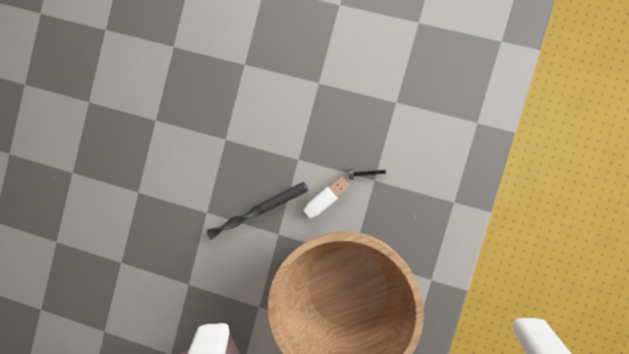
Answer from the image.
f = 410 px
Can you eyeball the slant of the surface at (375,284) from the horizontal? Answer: 0°.
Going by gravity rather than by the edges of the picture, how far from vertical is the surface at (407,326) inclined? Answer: 8°.
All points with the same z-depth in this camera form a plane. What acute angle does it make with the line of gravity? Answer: 82°.
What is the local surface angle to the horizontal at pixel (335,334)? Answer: 57°.
